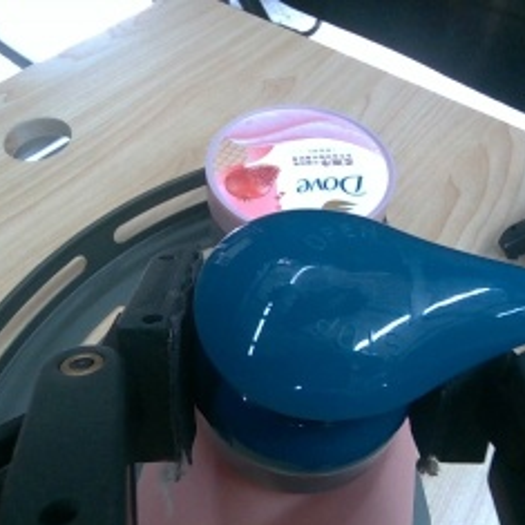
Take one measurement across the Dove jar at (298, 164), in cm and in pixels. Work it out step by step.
True span ≈ 9.6 cm
Edge pixels: (206, 173), (390, 157)
Span in the image = sqrt((390 - 206)^2 + (173 - 157)^2) = 185 px
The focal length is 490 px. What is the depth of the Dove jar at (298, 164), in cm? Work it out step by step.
Depth = focal length * true span / span in the image = 490 * 9.6 / 185 = 25.4 cm
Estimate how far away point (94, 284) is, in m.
0.283
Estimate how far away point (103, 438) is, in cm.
5.6
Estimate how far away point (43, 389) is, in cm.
6.5
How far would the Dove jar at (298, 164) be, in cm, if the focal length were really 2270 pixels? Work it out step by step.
Depth = focal length * true span / span in the image = 2270 * 9.6 / 185 = 117.8 cm
